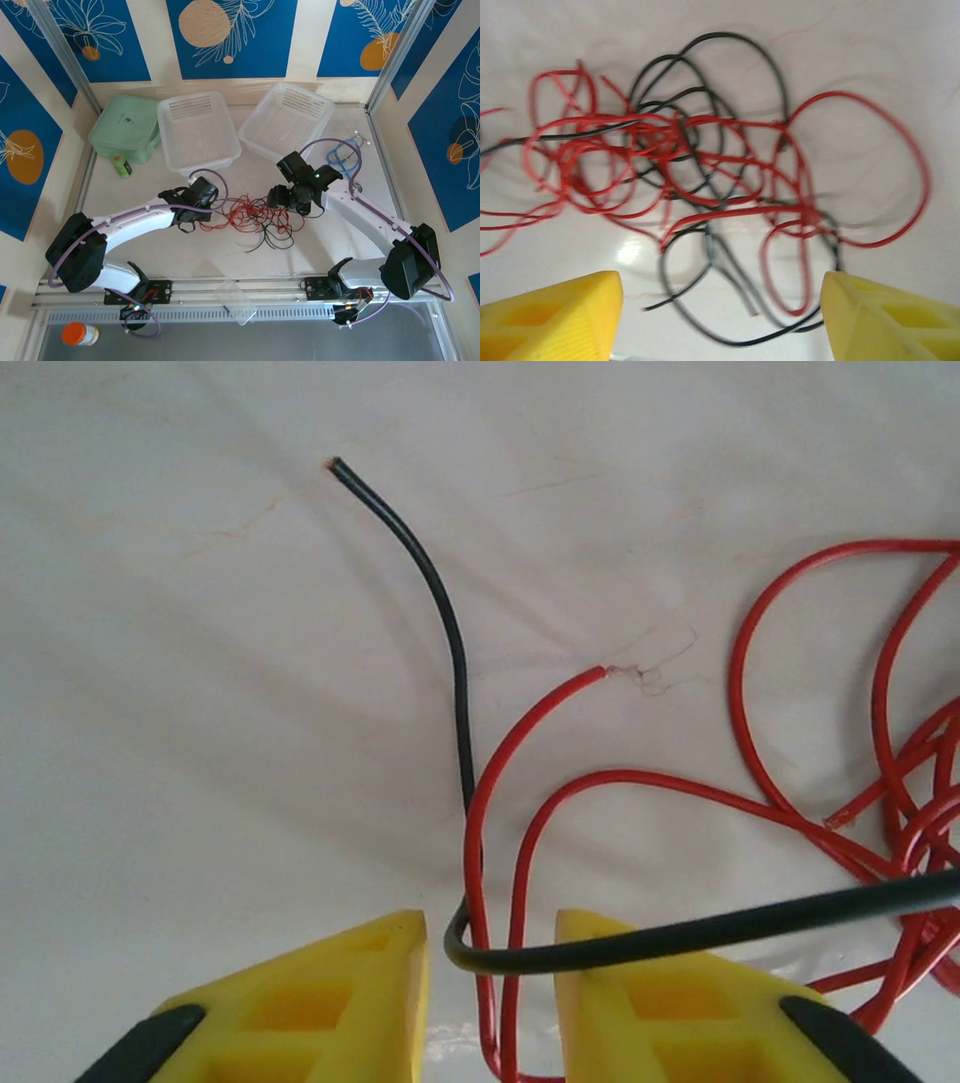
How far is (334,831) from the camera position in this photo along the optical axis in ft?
0.48

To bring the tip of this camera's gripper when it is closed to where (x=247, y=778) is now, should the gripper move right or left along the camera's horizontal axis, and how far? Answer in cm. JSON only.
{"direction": "left", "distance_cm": 5.9}

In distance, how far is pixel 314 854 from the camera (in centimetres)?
14.6

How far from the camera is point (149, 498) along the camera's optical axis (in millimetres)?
148

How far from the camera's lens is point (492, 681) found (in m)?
0.15

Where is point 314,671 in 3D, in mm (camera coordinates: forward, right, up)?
(147, -41, 12)

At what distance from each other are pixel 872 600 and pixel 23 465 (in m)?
0.22

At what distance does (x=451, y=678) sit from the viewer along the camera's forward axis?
0.15 metres

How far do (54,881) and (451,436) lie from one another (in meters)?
0.15

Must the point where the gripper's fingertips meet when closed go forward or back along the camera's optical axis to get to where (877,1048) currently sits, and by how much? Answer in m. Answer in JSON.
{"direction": "back", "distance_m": 0.037}

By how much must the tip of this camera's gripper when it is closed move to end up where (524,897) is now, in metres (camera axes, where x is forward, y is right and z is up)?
(0.049, 0.009, -0.008)

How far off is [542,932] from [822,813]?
7.6 centimetres

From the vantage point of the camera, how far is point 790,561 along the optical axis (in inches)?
5.76

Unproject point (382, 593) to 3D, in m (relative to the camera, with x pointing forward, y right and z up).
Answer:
(0.147, -0.025, 0.032)

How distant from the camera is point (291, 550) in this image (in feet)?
0.48

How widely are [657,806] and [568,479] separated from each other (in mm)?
84

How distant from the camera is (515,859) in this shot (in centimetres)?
14.6

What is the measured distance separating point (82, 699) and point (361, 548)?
80 millimetres

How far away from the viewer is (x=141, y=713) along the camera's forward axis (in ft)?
0.48

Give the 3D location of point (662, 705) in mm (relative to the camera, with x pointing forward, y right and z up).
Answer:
(146, 45, 4)

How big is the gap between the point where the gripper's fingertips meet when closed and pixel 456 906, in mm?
53

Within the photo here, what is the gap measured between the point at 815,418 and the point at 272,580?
0.14 metres
